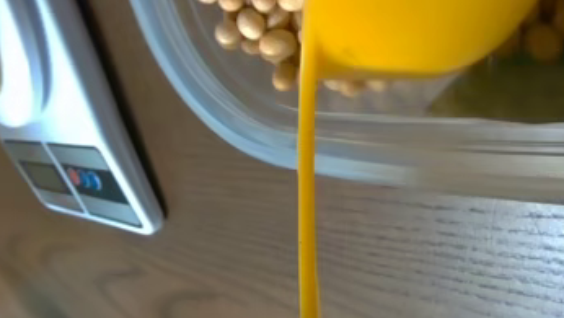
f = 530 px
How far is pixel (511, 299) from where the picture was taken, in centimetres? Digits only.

17.8

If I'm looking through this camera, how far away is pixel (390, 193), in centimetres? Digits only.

19.5

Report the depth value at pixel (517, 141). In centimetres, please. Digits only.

8.3

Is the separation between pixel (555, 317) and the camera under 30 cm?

Yes

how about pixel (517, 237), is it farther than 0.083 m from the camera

Yes

